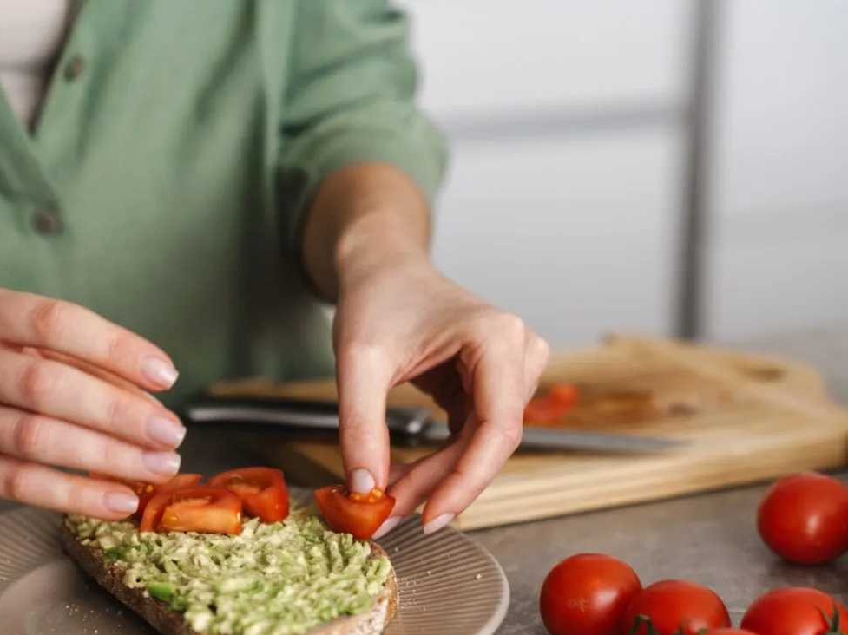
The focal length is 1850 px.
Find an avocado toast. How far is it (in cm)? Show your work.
Location: (246, 588)
Opposite edges: (71, 557), (393, 612)
Size in pixels = √((393 - 71)² + (612 - 557)²) = 327 px
Real size ≈ 12.6 cm
Depth = focal length · real size / size in pixels = 1850 · 12.6 / 327 = 71.3 cm
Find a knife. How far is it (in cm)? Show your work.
Location: (397, 426)
Opposite edges: (185, 409), (680, 442)
Size in pixels = √((680 - 185)² + (442 - 409)²) = 496 px
Real size ≈ 25.6 cm
Depth = focal length · real size / size in pixels = 1850 · 25.6 / 496 = 95.5 cm
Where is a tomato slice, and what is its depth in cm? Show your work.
Location: (201, 511)
Opposite edges: (150, 505), (240, 512)
Size in pixels = √((240 - 150)² + (512 - 505)²) = 90 px
Real size ≈ 3.8 cm
Depth = focal length · real size / size in pixels = 1850 · 3.8 / 90 = 78.1 cm
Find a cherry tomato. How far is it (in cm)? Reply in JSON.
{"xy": [667, 620], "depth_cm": 69.2}
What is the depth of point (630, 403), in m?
1.02
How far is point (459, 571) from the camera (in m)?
0.74
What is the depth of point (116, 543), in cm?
76.9
